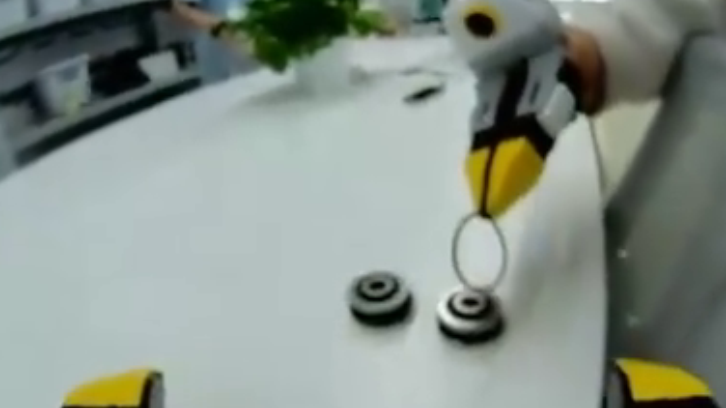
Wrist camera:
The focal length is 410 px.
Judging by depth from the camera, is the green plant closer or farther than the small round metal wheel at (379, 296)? farther
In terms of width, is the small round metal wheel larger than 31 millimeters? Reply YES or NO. YES.
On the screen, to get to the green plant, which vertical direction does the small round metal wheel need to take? up
